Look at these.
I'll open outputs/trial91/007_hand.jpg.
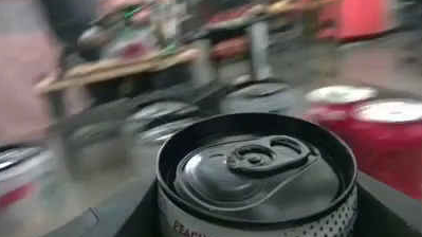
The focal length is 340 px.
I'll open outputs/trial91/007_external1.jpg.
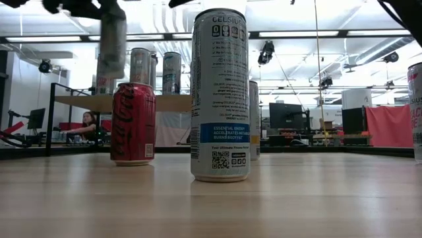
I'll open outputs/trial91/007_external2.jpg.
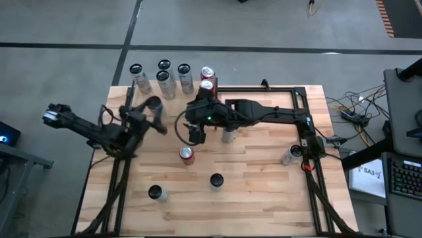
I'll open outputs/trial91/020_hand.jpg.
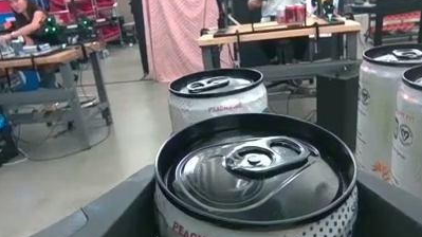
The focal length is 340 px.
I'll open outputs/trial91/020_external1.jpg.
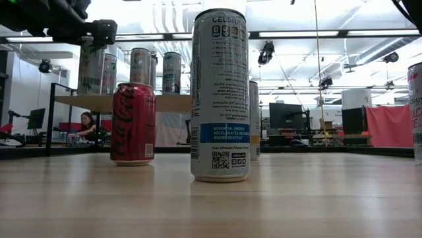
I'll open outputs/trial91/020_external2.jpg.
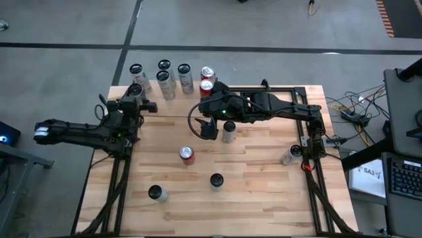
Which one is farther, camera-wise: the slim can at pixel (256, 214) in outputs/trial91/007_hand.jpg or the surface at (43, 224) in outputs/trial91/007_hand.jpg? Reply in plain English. The surface at (43, 224) in outputs/trial91/007_hand.jpg, by depth.
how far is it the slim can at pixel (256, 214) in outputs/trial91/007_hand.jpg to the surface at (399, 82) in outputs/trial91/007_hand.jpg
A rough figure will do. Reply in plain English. That's roughly 4.27 meters.
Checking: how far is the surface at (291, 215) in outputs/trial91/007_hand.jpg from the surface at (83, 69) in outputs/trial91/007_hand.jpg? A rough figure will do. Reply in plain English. It comes to 2.88 meters.
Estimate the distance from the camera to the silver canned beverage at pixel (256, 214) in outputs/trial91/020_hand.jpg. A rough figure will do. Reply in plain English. Roughly 0.08 meters.
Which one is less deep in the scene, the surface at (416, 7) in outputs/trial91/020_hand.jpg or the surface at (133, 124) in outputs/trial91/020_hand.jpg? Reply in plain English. the surface at (416, 7) in outputs/trial91/020_hand.jpg
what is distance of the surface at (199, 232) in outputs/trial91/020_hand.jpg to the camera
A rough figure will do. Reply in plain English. Roughly 0.08 meters from the viewpoint.
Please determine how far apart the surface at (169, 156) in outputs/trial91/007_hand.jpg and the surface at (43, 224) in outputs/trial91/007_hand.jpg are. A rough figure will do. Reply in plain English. Straight line: 0.18 meters.
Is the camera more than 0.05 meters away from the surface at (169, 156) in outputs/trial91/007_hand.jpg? Yes
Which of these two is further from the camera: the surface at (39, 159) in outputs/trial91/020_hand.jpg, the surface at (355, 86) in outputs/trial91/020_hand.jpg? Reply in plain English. The more distant is the surface at (39, 159) in outputs/trial91/020_hand.jpg.
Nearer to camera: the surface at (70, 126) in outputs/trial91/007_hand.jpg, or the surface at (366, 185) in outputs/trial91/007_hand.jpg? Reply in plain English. It's the surface at (366, 185) in outputs/trial91/007_hand.jpg.
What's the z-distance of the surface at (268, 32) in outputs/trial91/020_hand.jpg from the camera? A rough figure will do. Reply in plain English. 2.52 meters or so.
